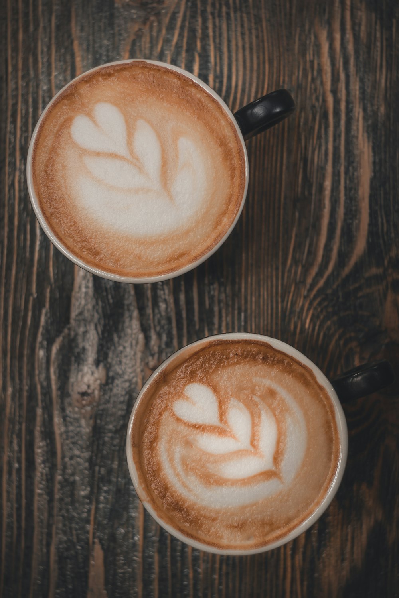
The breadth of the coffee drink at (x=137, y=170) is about 9.0 centimeters.
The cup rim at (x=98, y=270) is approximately 9.5 centimeters in width.
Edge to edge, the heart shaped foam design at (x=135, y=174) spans 6.4 centimeters.
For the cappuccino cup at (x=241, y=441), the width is 9.2 centimeters.
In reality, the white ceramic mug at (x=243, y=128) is 8.7 centimeters wide.
